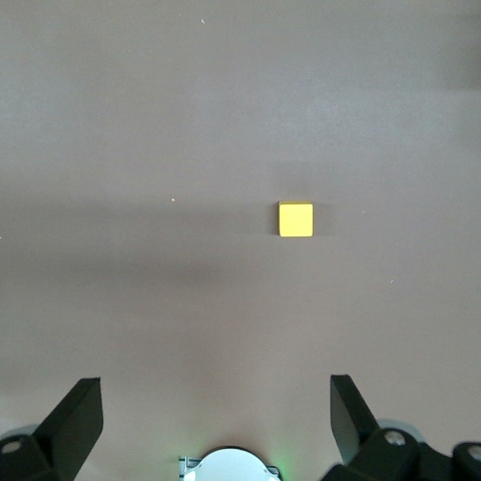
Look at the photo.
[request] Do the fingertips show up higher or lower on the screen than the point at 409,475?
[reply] higher
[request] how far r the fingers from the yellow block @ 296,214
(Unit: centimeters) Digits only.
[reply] 44.8
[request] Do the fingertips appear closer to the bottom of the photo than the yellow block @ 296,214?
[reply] yes
